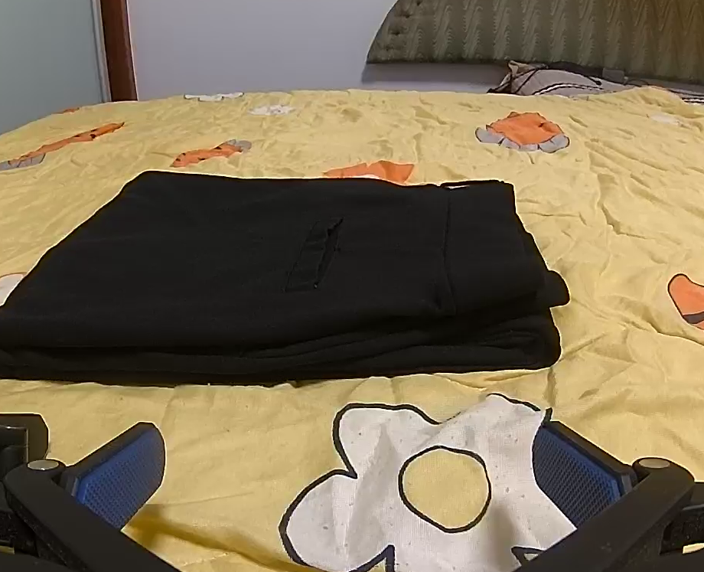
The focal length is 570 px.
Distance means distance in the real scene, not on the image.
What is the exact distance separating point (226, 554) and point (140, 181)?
12.60 inches

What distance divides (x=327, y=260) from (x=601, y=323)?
0.136 m

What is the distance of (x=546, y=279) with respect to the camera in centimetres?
23.9

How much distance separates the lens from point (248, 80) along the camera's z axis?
1.527 meters

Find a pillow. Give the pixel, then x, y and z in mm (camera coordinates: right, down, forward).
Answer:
[557,76], at (462, -472, 1176)

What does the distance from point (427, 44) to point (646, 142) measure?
952 mm

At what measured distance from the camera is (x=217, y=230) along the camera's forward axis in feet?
1.038

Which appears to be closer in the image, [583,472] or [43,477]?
[43,477]

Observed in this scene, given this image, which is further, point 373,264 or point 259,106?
point 259,106

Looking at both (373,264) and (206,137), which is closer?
(373,264)

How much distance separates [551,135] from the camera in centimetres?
57.8

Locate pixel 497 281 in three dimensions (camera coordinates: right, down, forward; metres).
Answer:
(0.062, -0.002, 0.237)

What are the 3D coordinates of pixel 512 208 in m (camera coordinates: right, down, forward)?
(0.091, -0.044, 0.317)

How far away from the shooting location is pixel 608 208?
0.388m

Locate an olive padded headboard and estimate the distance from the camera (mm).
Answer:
(687, 11), 1214 mm

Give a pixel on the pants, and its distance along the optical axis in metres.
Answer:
(281, 279), 0.259 metres

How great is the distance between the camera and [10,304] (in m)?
0.260

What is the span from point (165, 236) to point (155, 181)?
103 millimetres

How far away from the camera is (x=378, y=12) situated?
1.399m

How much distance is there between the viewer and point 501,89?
1297mm
